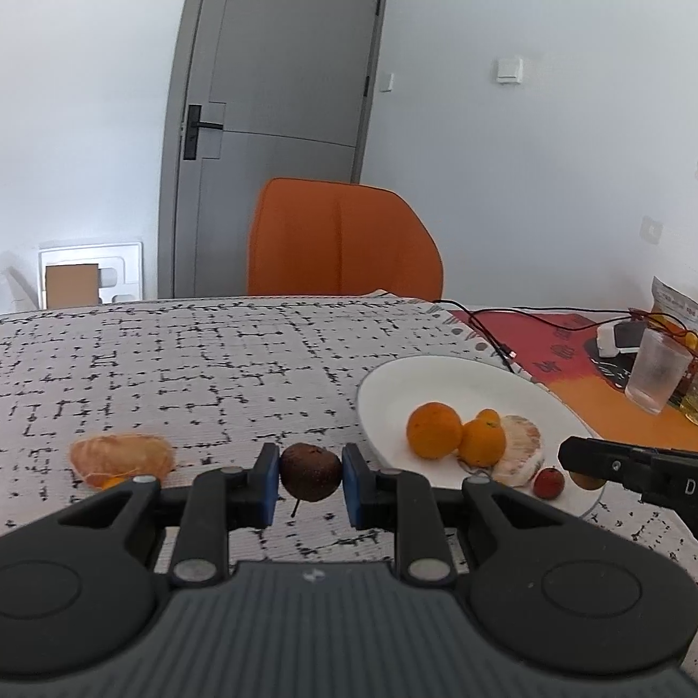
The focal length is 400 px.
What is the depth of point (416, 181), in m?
1.36
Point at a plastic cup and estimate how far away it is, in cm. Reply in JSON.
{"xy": [656, 370], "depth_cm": 40.0}
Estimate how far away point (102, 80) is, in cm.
111.9
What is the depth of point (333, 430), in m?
0.31
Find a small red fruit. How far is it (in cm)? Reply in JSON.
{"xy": [549, 482], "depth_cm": 24.7}
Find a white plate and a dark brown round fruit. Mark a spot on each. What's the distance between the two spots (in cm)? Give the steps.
White plate: at (451, 376), depth ≈ 35.3 cm
Dark brown round fruit: at (311, 472), depth ≈ 12.9 cm
Difference in the image plane ≈ 12.9 cm
Depth difference = 35.3 - 12.9 = 22.4 cm
Straight-line distance = √(difference in the image plane² + depth difference²) = √(12.9² + 22.4²) = 25.8 cm
